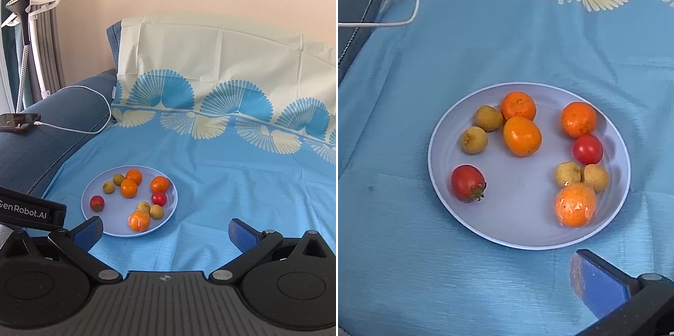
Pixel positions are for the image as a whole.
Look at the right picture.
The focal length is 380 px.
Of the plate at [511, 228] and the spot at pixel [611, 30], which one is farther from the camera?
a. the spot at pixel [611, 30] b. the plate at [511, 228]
a. the spot at pixel [611, 30]
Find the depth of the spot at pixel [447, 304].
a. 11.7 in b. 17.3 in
a. 11.7 in
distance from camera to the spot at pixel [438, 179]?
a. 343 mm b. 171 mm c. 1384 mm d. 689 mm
a. 343 mm
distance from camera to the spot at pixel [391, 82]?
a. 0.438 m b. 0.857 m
a. 0.438 m
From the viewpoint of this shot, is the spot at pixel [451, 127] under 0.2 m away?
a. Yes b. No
b. No
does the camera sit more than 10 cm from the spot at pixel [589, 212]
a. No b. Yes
b. Yes
